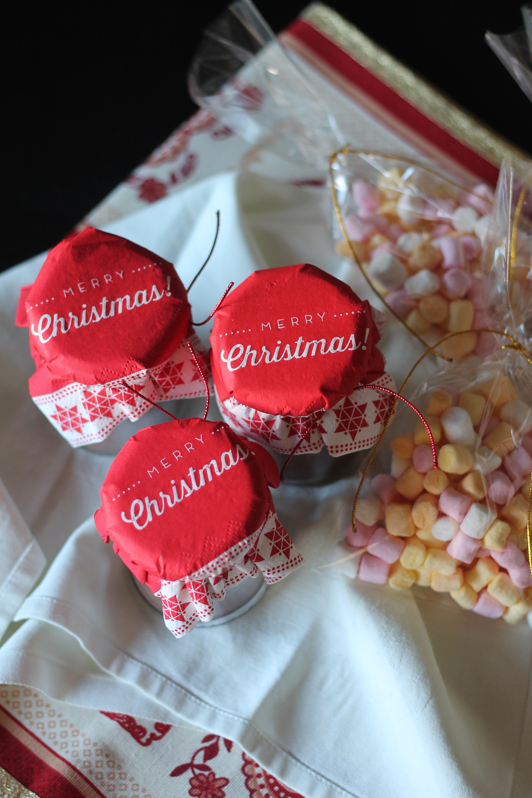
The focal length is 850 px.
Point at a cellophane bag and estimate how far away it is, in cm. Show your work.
Position in the image: (416, 244)
Opposite edges: (354, 151), (485, 354)
Size in pixels = sqrt((485 - 354)^2 + (354 - 151)^2) = 242 px
Physical size ≈ 12.4 cm
Distance from the camera = focal length * physical size / size in pixels = 850 * 12.4 / 242 = 43.6 cm
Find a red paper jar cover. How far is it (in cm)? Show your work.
Position in the image: (293, 341)
Opposite edges: (212, 349), (378, 333)
Size in pixels = sqrt((378 - 212)^2 + (349 - 333)^2) = 167 px
Physical size ≈ 6.6 cm
Distance from the camera = focal length * physical size / size in pixels = 850 * 6.6 / 167 = 33.6 cm
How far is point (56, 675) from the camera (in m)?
0.37
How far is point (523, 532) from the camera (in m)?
0.37
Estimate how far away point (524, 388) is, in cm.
39.2
